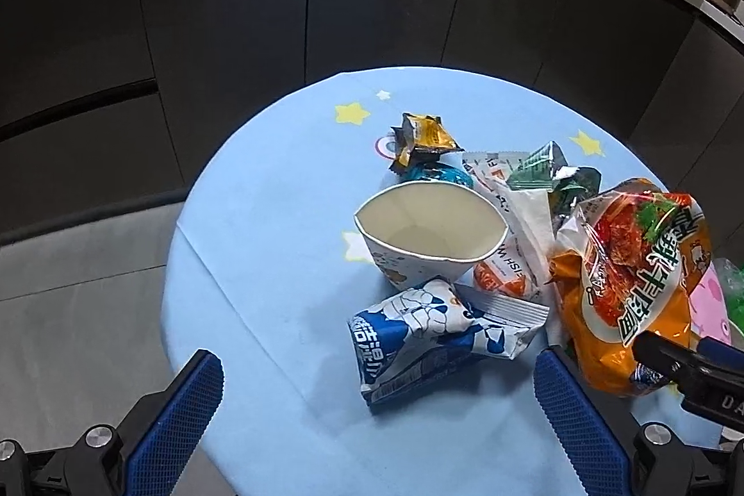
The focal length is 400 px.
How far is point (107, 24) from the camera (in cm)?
54.2
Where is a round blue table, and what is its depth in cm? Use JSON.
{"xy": [278, 266], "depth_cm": 28.2}
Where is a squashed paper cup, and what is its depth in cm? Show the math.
Location: (430, 233)
Edges: (408, 181), (459, 278)
Span in the image = sqrt((459 - 408)**2 + (278 - 181)**2) = 110 px
Physical span ~ 6.4 cm
Distance = focal length * physical span / span in the image = 400 * 6.4 / 110 = 23.3 cm
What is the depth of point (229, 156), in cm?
34.4
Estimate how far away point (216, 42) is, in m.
0.685
